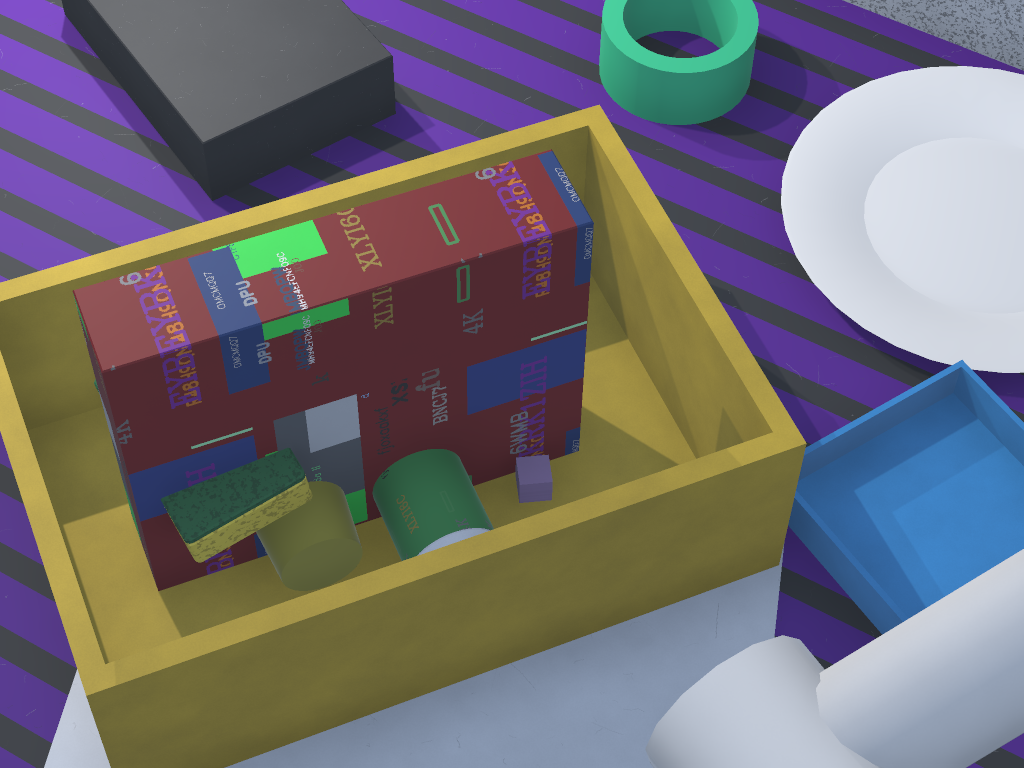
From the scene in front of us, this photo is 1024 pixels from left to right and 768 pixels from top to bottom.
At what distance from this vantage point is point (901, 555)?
1.13 meters

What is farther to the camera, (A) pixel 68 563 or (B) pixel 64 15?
(B) pixel 64 15

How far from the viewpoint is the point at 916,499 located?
1148 millimetres

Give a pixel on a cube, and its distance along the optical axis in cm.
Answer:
(534, 478), 113.0 cm

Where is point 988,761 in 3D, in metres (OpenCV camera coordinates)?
(0.251, 0.199, 1.054)

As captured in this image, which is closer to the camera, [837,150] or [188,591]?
[188,591]

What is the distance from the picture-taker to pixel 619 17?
1.32 m

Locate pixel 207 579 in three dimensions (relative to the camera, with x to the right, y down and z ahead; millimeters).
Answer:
(-169, 109, 1110)

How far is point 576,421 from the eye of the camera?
1138 mm

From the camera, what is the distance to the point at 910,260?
125.3 cm

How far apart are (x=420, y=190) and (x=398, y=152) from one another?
0.30 metres

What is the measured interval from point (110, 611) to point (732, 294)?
42.5 centimetres

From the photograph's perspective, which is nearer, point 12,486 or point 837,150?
point 12,486

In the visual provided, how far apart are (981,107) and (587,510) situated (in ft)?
1.60

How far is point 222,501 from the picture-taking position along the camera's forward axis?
1036 millimetres

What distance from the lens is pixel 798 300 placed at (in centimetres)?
123.8

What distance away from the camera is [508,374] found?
3.526 ft

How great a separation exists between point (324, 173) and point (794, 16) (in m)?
0.35
